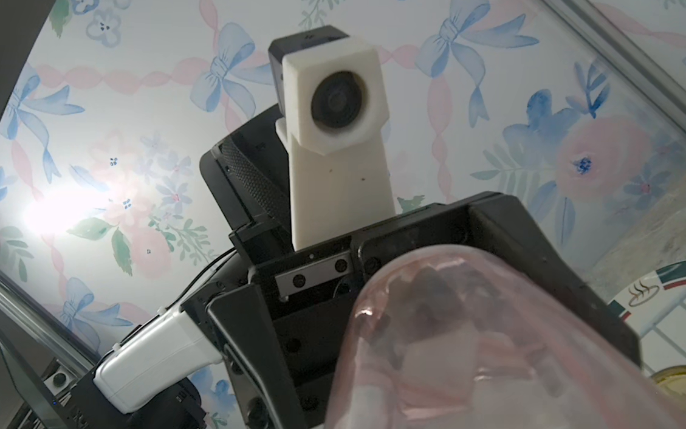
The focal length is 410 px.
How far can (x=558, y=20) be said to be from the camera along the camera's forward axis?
679 mm

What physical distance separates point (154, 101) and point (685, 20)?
771 mm

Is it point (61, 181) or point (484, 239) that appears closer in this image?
point (484, 239)

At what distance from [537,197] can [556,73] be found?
18.7 centimetres

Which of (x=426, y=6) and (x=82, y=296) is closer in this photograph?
(x=426, y=6)

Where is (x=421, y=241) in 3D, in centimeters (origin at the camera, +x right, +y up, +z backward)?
(3.2, -1.1, -17.3)

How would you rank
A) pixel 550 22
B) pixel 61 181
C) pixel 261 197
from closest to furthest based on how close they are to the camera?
1. pixel 261 197
2. pixel 550 22
3. pixel 61 181

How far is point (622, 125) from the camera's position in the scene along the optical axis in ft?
2.272

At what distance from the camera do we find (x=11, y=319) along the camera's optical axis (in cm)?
76.7

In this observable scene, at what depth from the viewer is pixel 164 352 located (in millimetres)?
337

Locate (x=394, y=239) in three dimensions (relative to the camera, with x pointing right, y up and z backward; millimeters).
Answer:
(20, -10, -170)

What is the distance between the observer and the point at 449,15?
68.6 centimetres

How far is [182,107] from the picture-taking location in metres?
0.702

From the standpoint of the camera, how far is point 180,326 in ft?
1.021

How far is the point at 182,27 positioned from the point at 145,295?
1.506 feet

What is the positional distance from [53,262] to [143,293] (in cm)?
19.4

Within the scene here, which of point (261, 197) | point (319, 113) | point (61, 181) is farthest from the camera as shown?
point (61, 181)

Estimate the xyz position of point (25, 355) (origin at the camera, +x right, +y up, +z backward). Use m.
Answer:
(-0.650, -0.269, -0.782)

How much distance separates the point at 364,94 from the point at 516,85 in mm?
623

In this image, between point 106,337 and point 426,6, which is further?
point 106,337

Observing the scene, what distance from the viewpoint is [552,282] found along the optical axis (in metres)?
0.133

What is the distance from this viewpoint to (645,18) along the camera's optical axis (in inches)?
23.40

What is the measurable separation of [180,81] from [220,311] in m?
0.649
